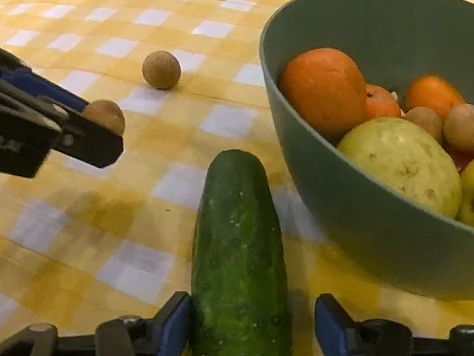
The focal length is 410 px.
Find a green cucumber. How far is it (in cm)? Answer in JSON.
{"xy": [240, 324], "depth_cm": 12.4}
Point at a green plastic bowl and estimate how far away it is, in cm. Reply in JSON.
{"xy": [402, 34], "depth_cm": 23.4}
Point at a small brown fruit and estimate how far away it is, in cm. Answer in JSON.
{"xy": [161, 71], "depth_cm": 26.2}
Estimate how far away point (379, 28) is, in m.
0.230
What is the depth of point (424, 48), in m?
0.237
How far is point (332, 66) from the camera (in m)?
0.178
